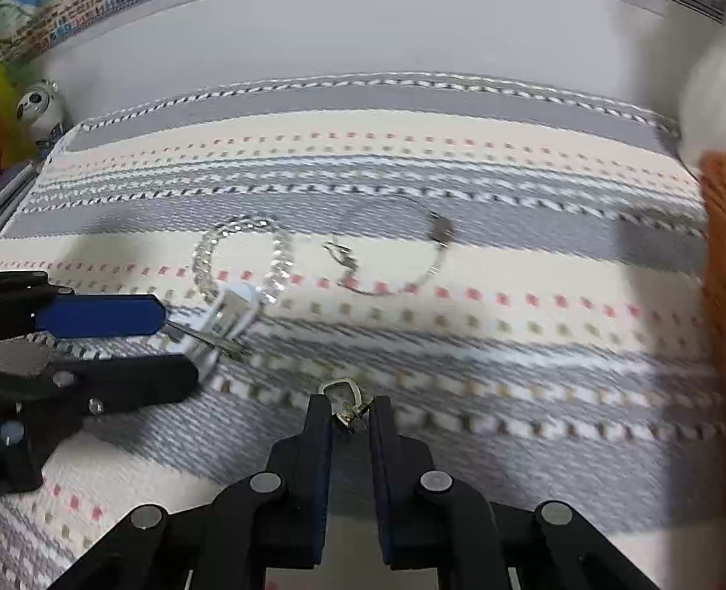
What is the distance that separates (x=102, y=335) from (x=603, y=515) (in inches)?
8.23

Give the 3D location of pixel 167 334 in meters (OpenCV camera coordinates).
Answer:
(-0.090, 0.018, 0.163)

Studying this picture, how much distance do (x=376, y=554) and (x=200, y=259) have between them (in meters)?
0.160

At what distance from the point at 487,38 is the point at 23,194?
47.6 cm

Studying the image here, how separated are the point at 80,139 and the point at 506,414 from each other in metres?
0.465

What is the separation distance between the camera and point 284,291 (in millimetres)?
172

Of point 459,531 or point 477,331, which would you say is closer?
point 459,531

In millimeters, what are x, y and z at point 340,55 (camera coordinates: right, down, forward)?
(-19, -211, 298)

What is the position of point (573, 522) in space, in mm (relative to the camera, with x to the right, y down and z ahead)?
(42, 45, 60)

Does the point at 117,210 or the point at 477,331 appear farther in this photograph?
the point at 117,210

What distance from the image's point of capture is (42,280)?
0.140 m

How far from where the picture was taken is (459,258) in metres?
0.174

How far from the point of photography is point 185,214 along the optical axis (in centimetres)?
21.9

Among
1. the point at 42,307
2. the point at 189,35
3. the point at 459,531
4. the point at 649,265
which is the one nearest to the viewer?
the point at 459,531

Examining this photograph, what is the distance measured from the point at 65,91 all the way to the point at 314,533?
588 millimetres

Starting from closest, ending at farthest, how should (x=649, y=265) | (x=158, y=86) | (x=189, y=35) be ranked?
(x=649, y=265) < (x=189, y=35) < (x=158, y=86)

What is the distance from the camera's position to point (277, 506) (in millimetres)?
71

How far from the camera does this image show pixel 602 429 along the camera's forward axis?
0.383 feet

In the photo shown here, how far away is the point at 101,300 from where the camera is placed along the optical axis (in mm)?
140

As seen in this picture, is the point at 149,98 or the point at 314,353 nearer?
the point at 314,353

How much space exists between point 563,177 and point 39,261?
36.4 cm

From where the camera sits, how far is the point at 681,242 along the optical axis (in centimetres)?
16.9

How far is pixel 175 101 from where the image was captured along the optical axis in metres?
0.313
